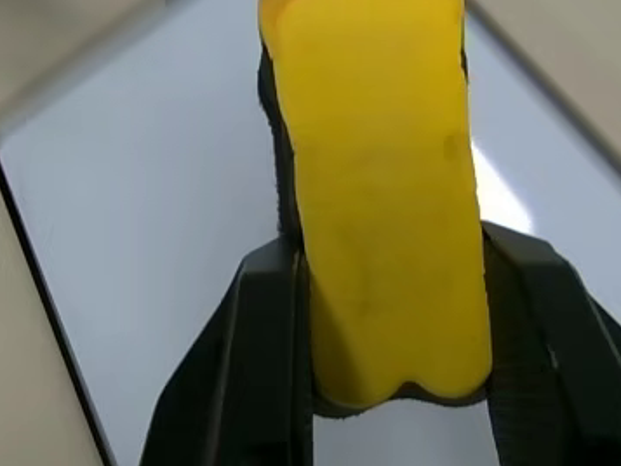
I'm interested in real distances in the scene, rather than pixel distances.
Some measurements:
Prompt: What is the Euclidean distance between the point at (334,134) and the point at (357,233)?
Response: 1.3 cm

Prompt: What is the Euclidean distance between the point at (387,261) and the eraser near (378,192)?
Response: 0.9 cm

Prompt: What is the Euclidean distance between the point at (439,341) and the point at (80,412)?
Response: 18.1 cm

